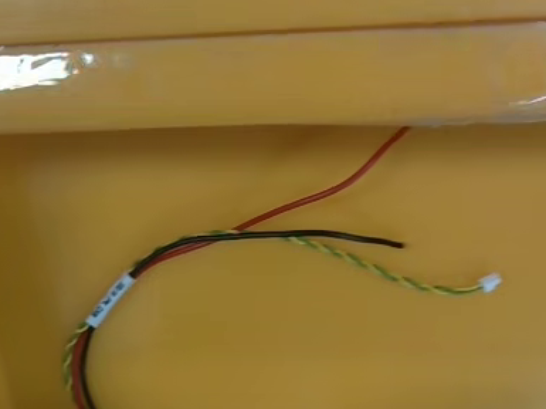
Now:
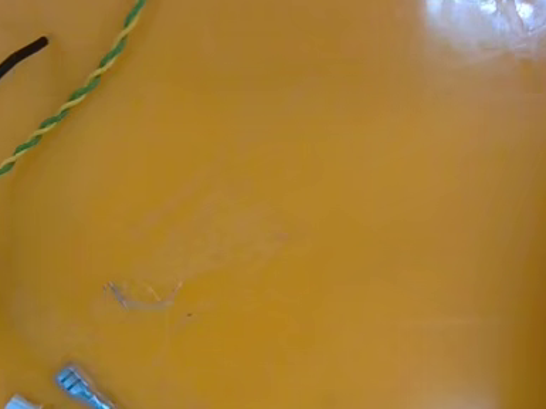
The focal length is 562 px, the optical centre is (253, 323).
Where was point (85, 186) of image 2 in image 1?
[435, 397]
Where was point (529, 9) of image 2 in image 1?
out of view
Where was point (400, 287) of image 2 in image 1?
out of view
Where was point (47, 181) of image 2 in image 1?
[410, 393]
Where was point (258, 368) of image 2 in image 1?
out of view
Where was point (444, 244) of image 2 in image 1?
out of view
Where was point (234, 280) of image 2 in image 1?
out of view
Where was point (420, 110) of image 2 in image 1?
out of view
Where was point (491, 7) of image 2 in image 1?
out of view
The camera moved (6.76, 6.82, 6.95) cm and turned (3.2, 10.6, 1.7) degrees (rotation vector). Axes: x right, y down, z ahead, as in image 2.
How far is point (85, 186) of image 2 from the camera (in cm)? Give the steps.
Match in image 1: (435, 397)
Lens distortion: small
Corrected for the turn = (435, 397) rotated by (-3.2, -10.6, -1.7) degrees = (329, 422)
Parallax in x = 329 - 85 = 244 px
Pixels from centre = 329 - 253 = 76 px
Depth = (focal length · move right - pixels from centre · move ahead) / parallax = (562 · 6.76 - 76 · 6.95) / 244 = (3799.12 - 528.2) / 244 = 3270.92 / 244 = 13.4 cm
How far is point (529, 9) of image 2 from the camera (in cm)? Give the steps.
Match in image 1: out of view, so can't triangulate
Estimated depth ≈ 13.0 cm
